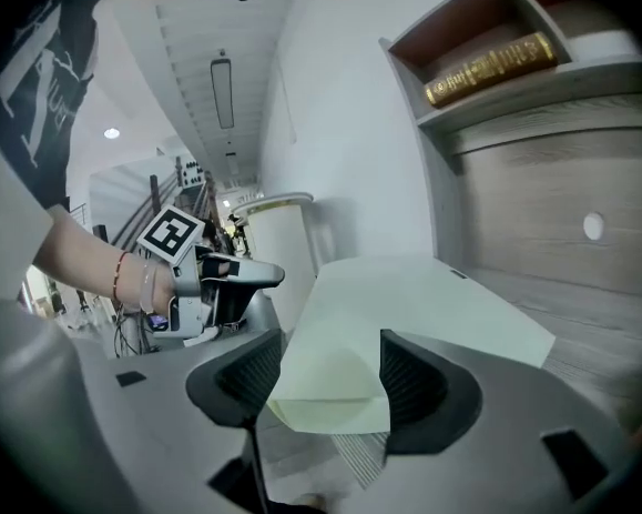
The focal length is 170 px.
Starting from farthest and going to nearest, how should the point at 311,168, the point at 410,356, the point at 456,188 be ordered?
the point at 311,168
the point at 456,188
the point at 410,356

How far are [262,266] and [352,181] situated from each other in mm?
668

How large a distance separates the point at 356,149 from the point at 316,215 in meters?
0.649

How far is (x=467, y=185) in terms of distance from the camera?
295 millimetres

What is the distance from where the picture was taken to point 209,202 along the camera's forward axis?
3.298 m

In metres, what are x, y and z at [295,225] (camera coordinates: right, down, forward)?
(-0.128, -0.155, 0.825)

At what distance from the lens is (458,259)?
33.2 centimetres

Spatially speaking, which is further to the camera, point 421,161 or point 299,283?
point 299,283

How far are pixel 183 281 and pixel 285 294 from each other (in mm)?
722

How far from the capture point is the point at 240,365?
0.073m

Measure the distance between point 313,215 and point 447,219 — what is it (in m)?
1.062

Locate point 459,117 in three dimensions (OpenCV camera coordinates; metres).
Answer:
(0.258, -0.258, 0.196)

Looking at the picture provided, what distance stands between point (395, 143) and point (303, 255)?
644mm

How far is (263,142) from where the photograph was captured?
2490 mm

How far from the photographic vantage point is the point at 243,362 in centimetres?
7.6

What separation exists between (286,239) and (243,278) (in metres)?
0.627

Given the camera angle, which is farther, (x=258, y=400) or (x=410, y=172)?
(x=410, y=172)

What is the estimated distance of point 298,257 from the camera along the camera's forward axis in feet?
2.775

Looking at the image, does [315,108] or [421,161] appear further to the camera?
[315,108]

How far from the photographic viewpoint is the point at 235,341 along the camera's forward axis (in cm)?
8.6

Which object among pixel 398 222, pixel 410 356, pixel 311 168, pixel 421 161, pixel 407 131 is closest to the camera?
pixel 410 356

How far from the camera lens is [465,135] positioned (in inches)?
9.71

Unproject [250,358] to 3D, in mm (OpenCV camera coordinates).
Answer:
(-39, 56, 81)
